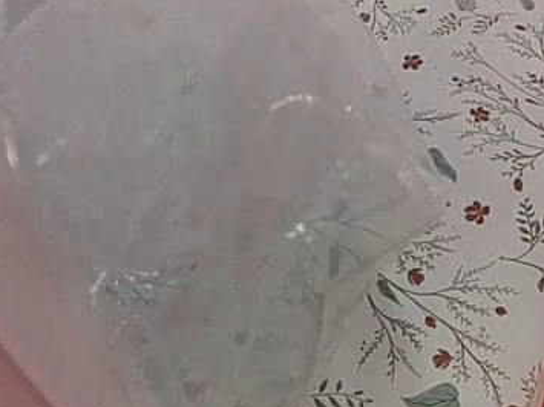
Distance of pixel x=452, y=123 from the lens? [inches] It's 14.3 in away.
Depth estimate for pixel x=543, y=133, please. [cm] Roughly 33.9 cm from the viewpoint.
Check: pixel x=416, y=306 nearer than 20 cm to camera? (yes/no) no
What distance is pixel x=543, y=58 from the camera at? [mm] Maybe 368 mm.
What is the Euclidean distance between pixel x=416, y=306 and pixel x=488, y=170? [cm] Straight line: 10.9 cm.
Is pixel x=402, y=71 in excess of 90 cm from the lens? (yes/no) no
